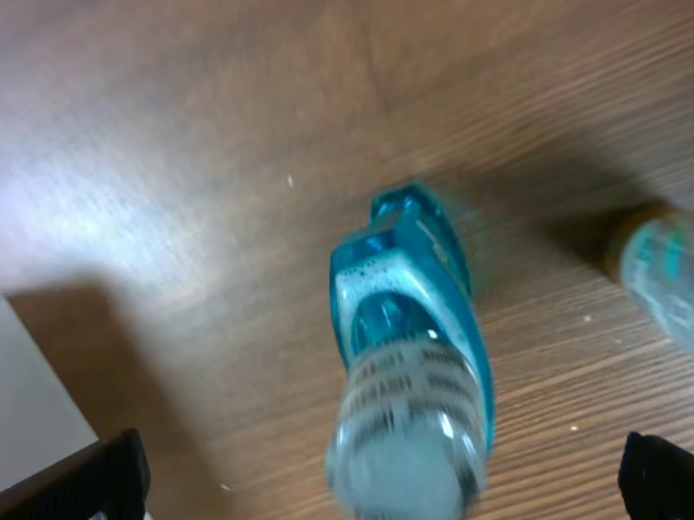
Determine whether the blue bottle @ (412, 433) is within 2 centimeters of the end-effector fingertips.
Yes.

